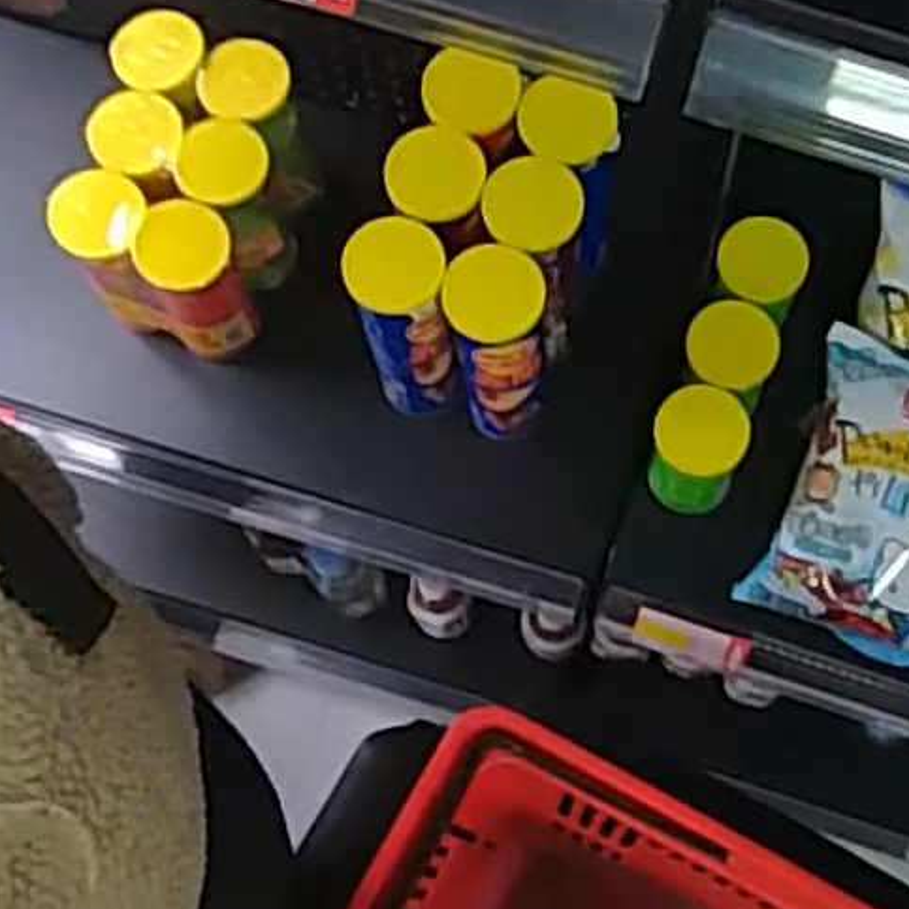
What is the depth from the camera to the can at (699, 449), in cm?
99.2
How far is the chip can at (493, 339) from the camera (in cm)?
95.0
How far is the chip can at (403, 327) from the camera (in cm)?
95.6
